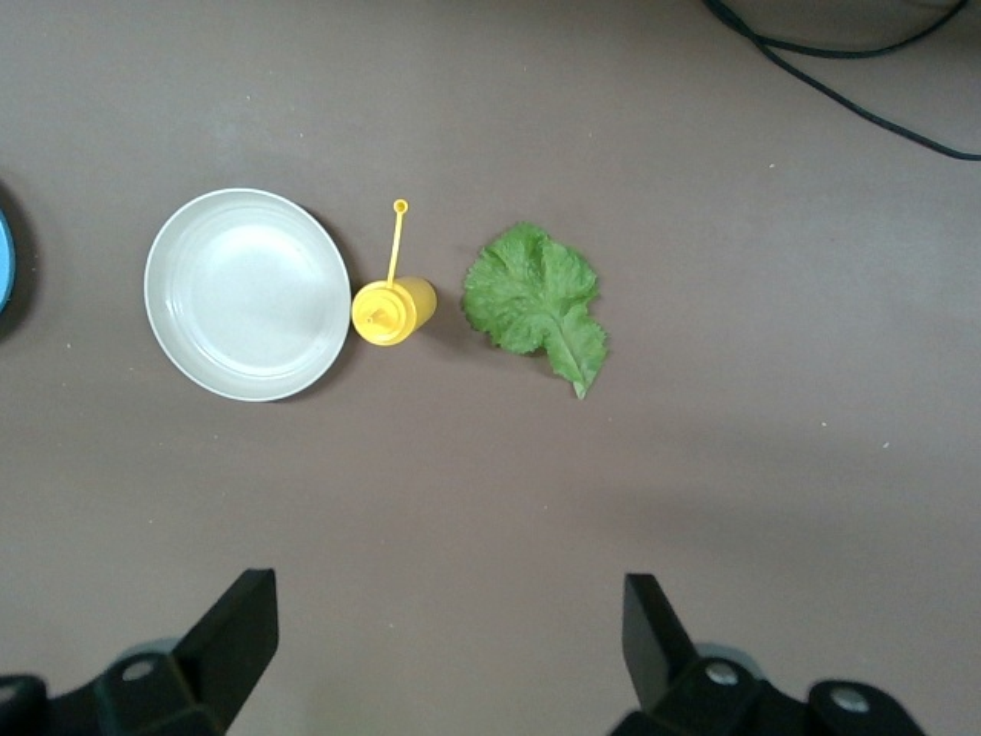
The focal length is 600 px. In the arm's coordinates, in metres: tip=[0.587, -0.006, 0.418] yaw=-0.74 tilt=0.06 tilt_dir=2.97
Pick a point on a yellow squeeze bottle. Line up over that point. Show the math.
Yellow squeeze bottle: at (390, 307)
Going straight down, the gripper lands at: (501, 367)
Offset right in the image ≈ -0.074 m
Offset up in the image ≈ 0.065 m
Image right, in the arm's axes = (cos(yaw), sin(yaw)) = (cos(-0.74), sin(-0.74)) = (0.738, -0.674)
Image up, in the arm's axes = (-sin(yaw), cos(yaw)) = (0.674, 0.738)
Move = offset right * image right + offset up * image up = -0.074 * (0.738, -0.674) + 0.065 * (0.674, 0.738) = (-0.011, 0.098) m
Goal = tip + move = (0.587, -0.006) + (-0.011, 0.098) = (0.576, 0.092) m
Distance to move = sqrt((-0.011)^2 + 0.098^2) = 0.099 m
Lined up already (within 0.02 m)? 0.099 >= 0.02, so no
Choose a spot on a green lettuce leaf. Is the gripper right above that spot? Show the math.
Green lettuce leaf: at (529, 287)
Going straight down, the gripper lands at: (501, 367)
Offset right in the image ≈ 0.028 m
Offset up in the image ≈ 0.077 m
Image right, in the arm's axes = (cos(yaw), sin(yaw)) = (cos(-0.74), sin(-0.74)) = (0.738, -0.674)
Image up, in the arm's axes = (-sin(yaw), cos(yaw)) = (0.674, 0.738)
Move = offset right * image right + offset up * image up = 0.028 * (0.738, -0.674) + 0.077 * (0.674, 0.738) = (0.073, 0.038) m
Goal = tip + move = (0.587, -0.006) + (0.073, 0.038) = (0.660, 0.032) m
Distance to move = sqrt(0.073^2 + 0.038^2) = 0.082 m
Lined up (within 0.02 m)? 0.082 >= 0.02, so no
